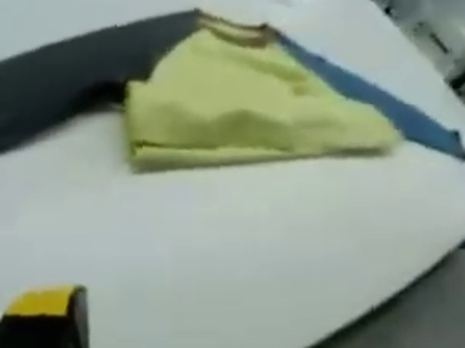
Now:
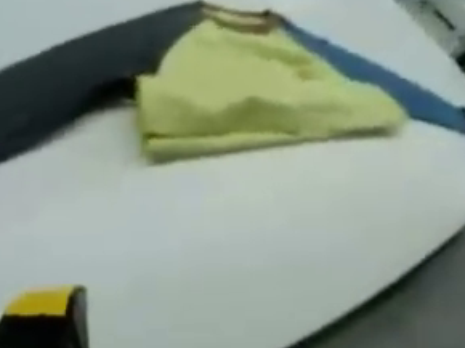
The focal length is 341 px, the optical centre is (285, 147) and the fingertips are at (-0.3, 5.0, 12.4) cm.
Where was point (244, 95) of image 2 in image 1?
[237, 107]
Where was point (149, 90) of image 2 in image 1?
[141, 97]
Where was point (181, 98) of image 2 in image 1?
[174, 106]
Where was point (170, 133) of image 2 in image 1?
[161, 143]
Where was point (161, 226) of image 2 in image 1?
[147, 236]
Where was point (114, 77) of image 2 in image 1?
[105, 81]
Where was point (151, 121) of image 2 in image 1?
[141, 127]
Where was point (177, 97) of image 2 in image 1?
[169, 104]
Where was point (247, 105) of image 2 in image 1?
[240, 118]
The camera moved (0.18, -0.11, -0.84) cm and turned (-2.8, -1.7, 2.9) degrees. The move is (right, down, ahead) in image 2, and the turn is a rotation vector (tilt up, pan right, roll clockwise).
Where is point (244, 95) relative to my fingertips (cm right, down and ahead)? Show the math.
In image 1: (237, 107)
Lens distortion: small
Corrected for the turn = (237, 107) rotated by (2.8, 1.7, -2.9) degrees = (245, 92)
Parallax in y = 92 − 95 = -3 px, too small to triangulate
Estimated depth ≈ 33.8 cm
Right of the camera = (x − centre x) × depth ÷ focal length = (244 − 285) × 33.8 ÷ 341 = -4.1 cm
Down from the camera = (y − centre y) × depth ÷ focal length = (95 − 147) × 33.8 ÷ 341 = -5.2 cm
Offset = (right, down, depth) − fingertips = (-4.1, -5.2, 33.8) − (-0.3, 5.0, 12.4) = (-3.8, -10.2, 21.4) cm
Between the fingers? no
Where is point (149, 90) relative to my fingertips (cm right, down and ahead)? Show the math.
In image 1: (141, 97)
Lens distortion: too large to triangulate
Estimated depth ≈ 28.3 cm
Right of the camera ≈ -12.0 cm
Down from the camera ≈ -5.1 cm
Offset = (right, down, depth) − fingertips = (-12.0, -5.1, 28.3) − (-0.3, 5.0, 12.4) = (-11.7, -10.1, 15.9) cm
Between the fingers? no
